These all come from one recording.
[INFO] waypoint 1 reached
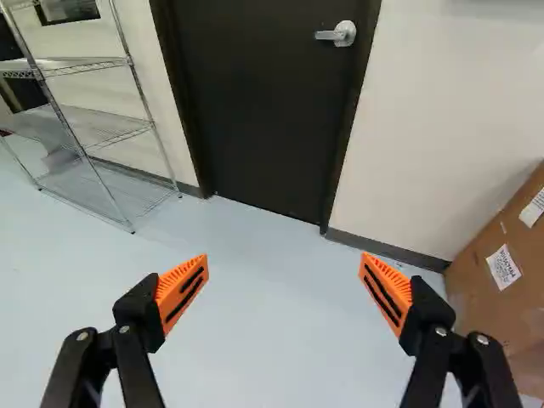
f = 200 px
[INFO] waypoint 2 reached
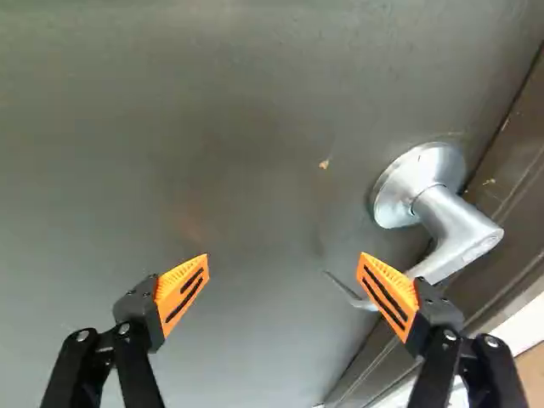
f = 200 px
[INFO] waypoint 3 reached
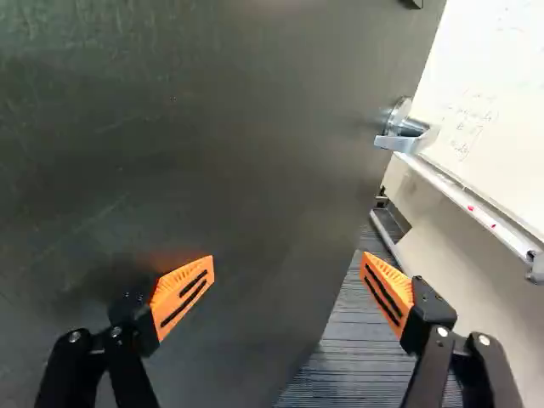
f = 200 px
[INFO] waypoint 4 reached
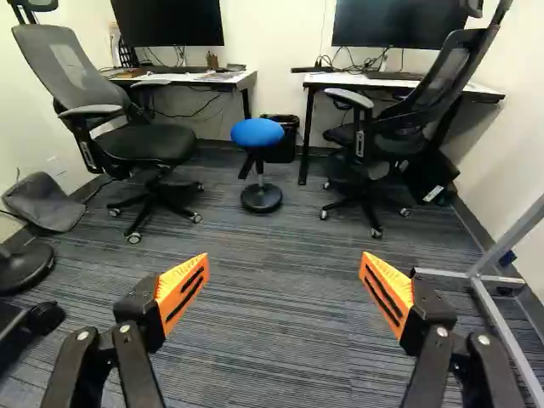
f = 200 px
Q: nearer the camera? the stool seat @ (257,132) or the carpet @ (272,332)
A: carpet
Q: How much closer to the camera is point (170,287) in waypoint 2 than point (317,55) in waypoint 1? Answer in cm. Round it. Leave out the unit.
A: 68
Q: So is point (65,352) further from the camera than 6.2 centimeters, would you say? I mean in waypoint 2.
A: yep
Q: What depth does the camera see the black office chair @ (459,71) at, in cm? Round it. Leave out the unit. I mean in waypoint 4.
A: 80
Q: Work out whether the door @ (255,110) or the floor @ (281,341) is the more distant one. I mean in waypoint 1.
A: door
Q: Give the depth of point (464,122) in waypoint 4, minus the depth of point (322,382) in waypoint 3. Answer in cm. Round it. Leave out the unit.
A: 63
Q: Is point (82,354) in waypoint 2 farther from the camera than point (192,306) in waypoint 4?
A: nope
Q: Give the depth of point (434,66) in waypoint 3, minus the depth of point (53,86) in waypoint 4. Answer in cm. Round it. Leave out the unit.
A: 23
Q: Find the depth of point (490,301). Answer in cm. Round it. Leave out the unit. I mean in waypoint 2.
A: 20
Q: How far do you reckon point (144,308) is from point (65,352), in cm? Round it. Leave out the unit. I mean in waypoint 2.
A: 4
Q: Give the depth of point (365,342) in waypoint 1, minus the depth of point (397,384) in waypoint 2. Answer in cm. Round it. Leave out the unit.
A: 49
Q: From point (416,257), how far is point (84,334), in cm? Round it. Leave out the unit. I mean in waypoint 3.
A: 156
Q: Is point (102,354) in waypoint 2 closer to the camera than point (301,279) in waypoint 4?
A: yep
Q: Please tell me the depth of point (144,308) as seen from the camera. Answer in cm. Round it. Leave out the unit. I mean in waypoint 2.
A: 11
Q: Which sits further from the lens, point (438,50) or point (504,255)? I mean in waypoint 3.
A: point (438,50)
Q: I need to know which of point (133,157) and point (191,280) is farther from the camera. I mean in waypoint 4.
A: point (133,157)
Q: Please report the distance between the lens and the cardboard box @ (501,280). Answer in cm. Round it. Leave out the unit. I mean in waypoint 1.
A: 68
